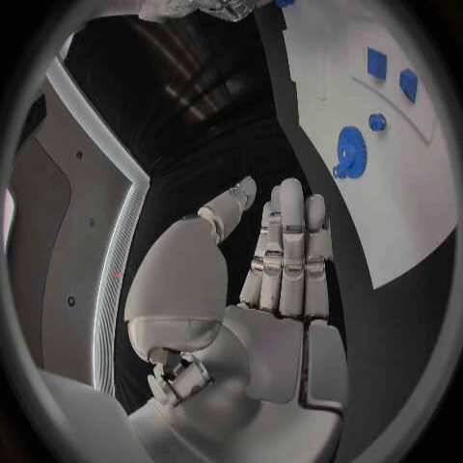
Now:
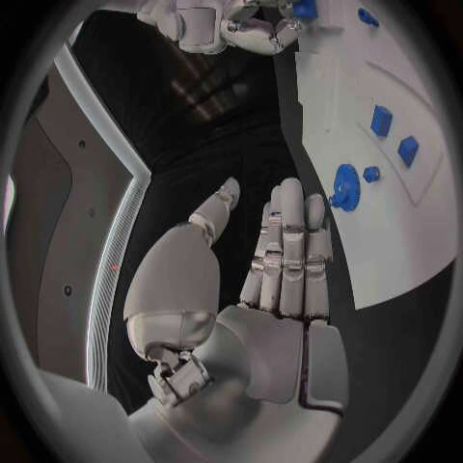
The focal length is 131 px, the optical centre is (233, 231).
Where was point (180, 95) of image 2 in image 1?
[174, 98]
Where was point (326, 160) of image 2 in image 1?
[325, 131]
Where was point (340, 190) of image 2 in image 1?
[344, 156]
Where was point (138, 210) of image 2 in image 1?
[138, 217]
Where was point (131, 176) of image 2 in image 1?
[130, 183]
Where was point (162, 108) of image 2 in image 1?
[157, 112]
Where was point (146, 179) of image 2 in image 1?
[145, 185]
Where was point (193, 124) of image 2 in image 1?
[188, 126]
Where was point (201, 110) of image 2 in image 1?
[194, 111]
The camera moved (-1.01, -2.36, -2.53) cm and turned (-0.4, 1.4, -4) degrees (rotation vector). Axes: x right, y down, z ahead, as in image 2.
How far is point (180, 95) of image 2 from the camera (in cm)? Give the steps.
Match in image 1: (174, 98)
Lens distortion: too large to triangulate
Depth by eye: about 84.6 cm
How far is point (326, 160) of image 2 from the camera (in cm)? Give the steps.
Match in image 1: (325, 131)
Lens distortion: too large to triangulate
Depth by eye: about 20.8 cm
